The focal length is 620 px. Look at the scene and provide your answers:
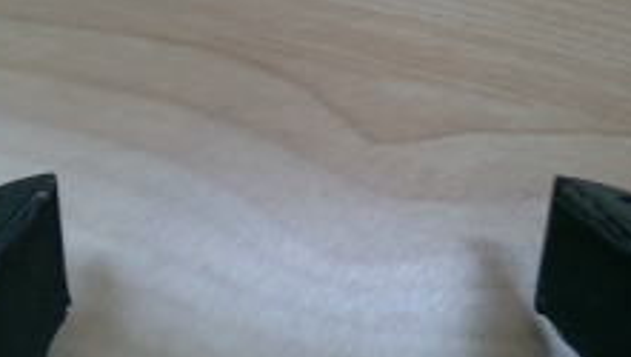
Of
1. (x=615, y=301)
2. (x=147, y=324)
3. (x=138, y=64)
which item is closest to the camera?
(x=615, y=301)

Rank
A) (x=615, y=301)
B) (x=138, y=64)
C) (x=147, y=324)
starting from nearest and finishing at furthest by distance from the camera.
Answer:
(x=615, y=301) < (x=147, y=324) < (x=138, y=64)

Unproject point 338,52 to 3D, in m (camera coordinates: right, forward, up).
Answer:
(0.004, 0.129, 0.026)

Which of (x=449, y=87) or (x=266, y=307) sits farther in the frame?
(x=449, y=87)

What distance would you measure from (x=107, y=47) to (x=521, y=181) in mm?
86

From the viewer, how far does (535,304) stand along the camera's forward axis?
11.0 centimetres

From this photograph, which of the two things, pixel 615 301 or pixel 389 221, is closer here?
pixel 615 301

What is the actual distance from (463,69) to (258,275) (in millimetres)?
60

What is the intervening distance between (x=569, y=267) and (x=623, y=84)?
62 mm

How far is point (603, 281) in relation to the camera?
0.08m

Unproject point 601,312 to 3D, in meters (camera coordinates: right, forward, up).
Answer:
(0.035, 0.081, -0.017)

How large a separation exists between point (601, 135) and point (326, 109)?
5.3 cm

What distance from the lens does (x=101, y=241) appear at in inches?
4.30

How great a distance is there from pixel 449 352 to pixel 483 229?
0.02m

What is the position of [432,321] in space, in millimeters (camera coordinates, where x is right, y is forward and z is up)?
(20, 110, -24)

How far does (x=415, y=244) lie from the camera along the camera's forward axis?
11.5 centimetres

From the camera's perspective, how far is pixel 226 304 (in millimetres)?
107

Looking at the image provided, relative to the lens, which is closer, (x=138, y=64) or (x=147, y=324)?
(x=147, y=324)

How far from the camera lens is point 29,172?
0.11 metres

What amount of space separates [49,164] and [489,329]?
85 millimetres

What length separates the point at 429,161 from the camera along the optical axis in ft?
0.40

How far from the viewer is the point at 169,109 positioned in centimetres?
12.1

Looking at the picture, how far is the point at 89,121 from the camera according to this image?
0.12m
